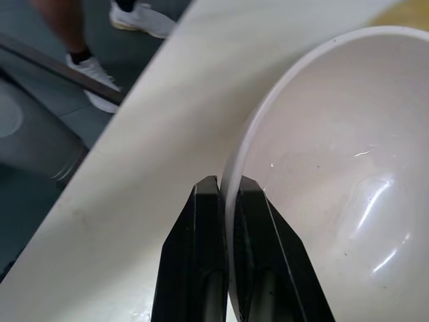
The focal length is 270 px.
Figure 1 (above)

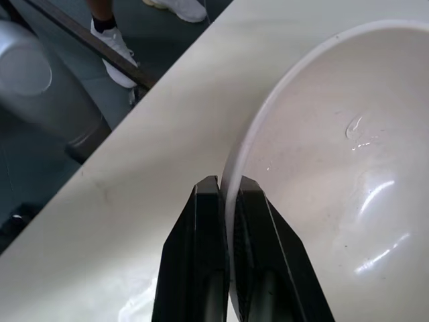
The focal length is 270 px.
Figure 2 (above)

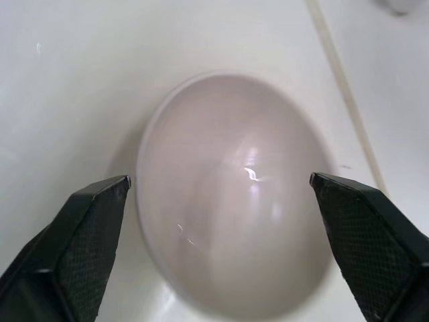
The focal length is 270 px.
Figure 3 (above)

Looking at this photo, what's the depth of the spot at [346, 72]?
24 centimetres.
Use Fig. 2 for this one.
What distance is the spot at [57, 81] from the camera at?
34 centimetres.
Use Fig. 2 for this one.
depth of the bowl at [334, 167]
14 centimetres.
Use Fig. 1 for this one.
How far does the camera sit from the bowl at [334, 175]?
14 centimetres.
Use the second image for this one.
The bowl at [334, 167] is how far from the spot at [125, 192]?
18 centimetres.
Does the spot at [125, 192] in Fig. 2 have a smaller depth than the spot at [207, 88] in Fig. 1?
Yep.
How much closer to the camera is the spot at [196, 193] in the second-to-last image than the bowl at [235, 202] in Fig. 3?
9 centimetres.
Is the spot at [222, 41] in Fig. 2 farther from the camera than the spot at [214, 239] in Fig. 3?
Yep.
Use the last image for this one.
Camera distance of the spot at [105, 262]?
8 centimetres.
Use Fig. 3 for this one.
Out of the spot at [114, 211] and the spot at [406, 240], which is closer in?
The spot at [406, 240].
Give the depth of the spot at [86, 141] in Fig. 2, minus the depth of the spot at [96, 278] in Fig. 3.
36 centimetres.
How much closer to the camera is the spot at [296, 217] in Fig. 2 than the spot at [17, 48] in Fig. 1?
76 centimetres.
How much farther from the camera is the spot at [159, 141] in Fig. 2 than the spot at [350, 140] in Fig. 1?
13 centimetres.
